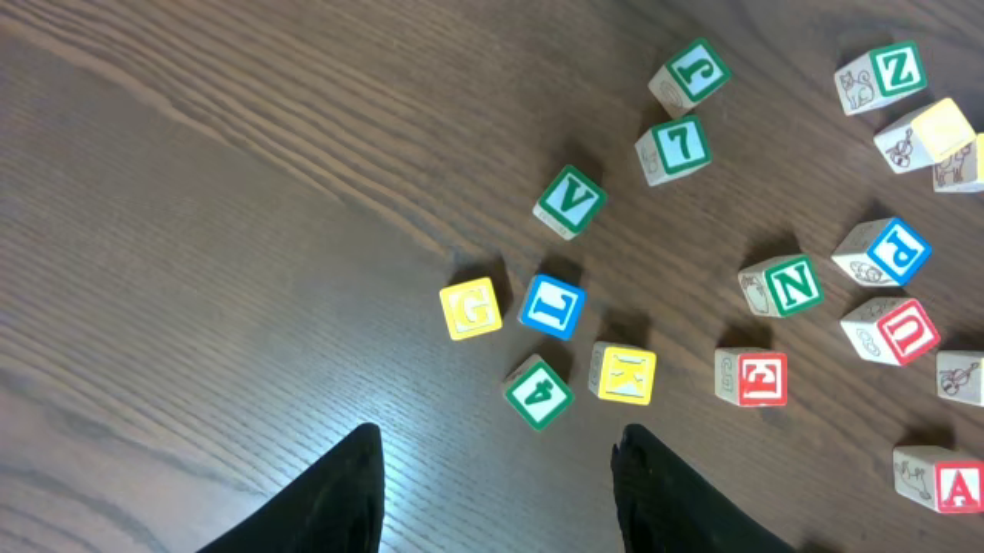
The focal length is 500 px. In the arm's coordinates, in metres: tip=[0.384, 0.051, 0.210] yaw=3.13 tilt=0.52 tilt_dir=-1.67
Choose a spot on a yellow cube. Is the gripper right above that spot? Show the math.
Yellow cube: pixel (469, 306)
Spot straight below the gripper: (476, 350)
Error right in the image ≈ -0.004 m
Error up in the image ≈ 0.028 m
Image right, in the arm's axes = (cos(yaw), sin(yaw)) = (cos(3.13), sin(3.13)) = (-1.000, 0.012)
Image up, in the arm's axes = (-sin(yaw), cos(yaw)) = (-0.012, -1.000)
Move = error right * image right + error up * image up = -0.004 * (-1.000, 0.012) + 0.028 * (-0.012, -1.000) = (0.004, -0.028) m
Goal = tip + move = (0.384, 0.051) + (0.004, -0.028) = (0.388, 0.023) m
Length of the move = sqrt(0.004^2 + (-0.028)^2) = 0.028 m
Lined up (within 0.02 m)? 0.028 >= 0.02, so no
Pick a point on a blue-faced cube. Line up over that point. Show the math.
Blue-faced cube: pixel (555, 298)
Spot straight below the gripper: (476, 350)
Error right in the image ≈ 0.044 m
Error up in the image ≈ 0.033 m
Image right, in the arm's axes = (cos(yaw), sin(yaw)) = (cos(3.13), sin(3.13)) = (-1.000, 0.012)
Image up, in the arm's axes = (-sin(yaw), cos(yaw)) = (-0.012, -1.000)
Move = error right * image right + error up * image up = 0.044 * (-1.000, 0.012) + 0.033 * (-0.012, -1.000) = (-0.044, -0.032) m
Goal = tip + move = (0.384, 0.051) + (-0.044, -0.032) = (0.340, 0.019) m
Length of the move = sqrt((-0.044)^2 + (-0.032)^2) = 0.054 m
Already lined up (within 0.02 m)? 0.054 >= 0.02, so no
